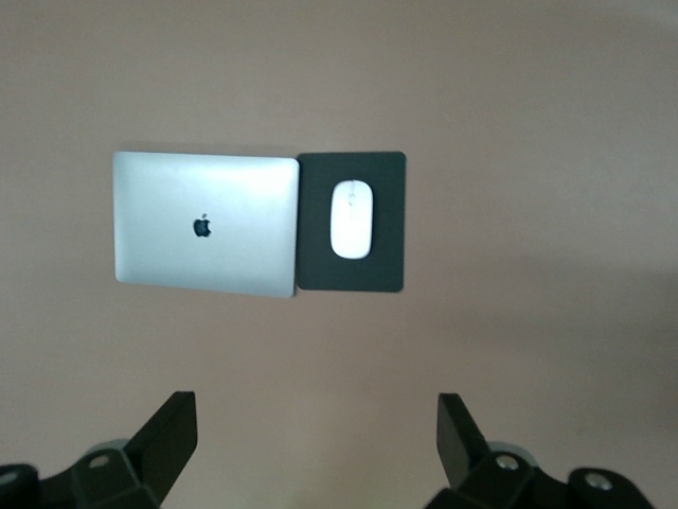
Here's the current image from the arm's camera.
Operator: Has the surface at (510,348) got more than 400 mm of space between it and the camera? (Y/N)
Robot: Y
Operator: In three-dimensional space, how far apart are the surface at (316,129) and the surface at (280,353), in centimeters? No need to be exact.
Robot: It's about 35 cm.
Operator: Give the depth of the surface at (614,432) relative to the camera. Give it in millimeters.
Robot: Maybe 608 mm.
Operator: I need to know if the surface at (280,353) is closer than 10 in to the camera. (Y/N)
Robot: N
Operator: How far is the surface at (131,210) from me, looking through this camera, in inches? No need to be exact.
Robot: 26 in from the camera.
